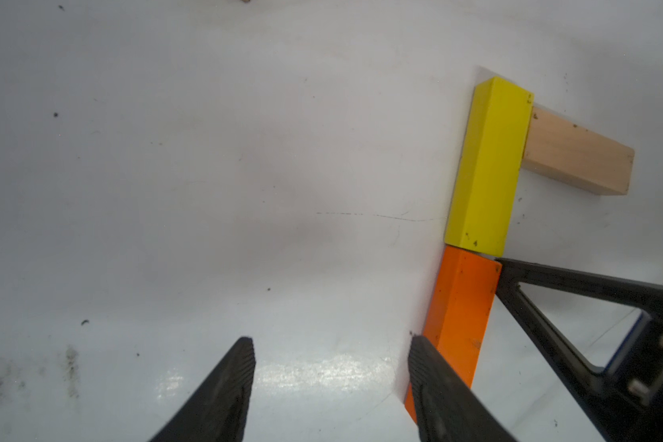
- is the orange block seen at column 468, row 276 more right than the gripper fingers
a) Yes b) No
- a)
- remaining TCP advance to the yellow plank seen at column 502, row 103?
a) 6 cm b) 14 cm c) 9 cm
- c)
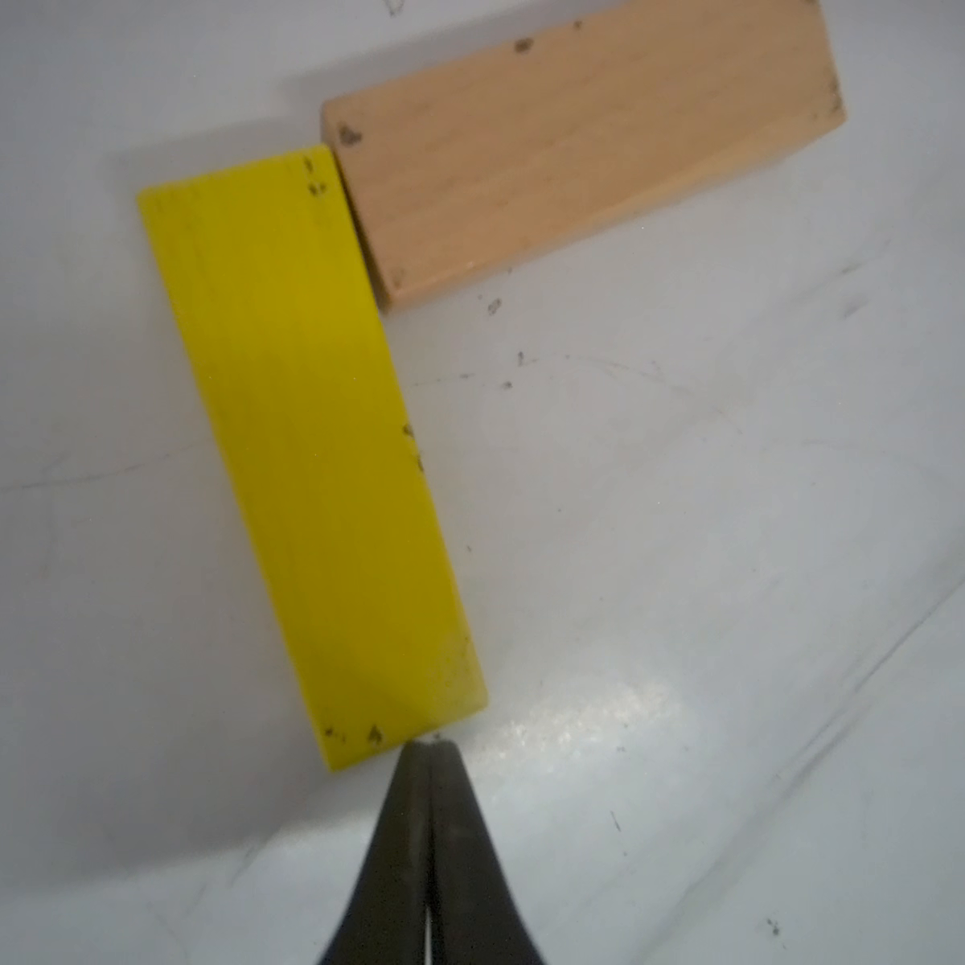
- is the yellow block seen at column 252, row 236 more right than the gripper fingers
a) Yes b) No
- b)
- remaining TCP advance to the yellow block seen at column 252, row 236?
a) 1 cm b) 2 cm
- b)
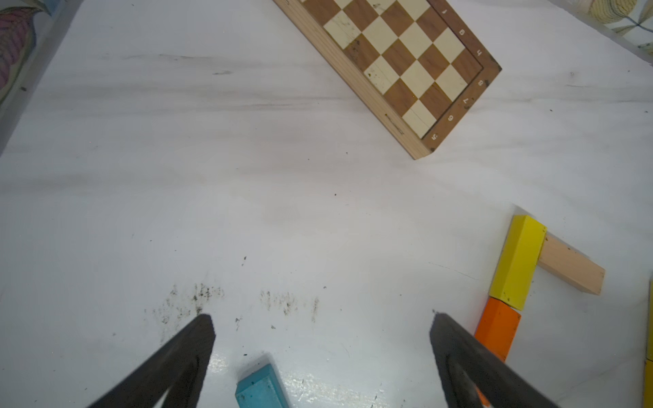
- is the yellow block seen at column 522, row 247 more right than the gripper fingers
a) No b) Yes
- b)
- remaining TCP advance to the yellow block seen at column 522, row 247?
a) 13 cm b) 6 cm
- a)
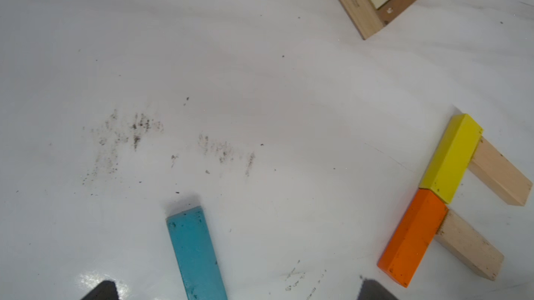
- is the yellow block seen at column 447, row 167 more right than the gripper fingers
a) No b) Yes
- b)
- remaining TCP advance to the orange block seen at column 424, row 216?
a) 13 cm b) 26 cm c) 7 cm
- a)
